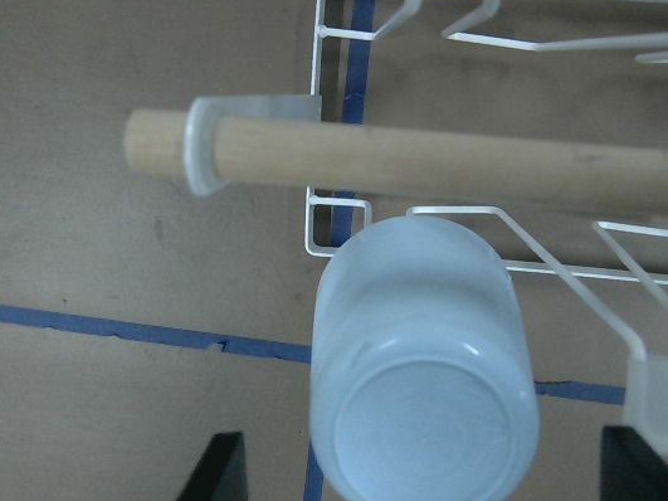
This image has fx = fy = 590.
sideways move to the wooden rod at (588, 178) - 2.9 centimeters to the right.
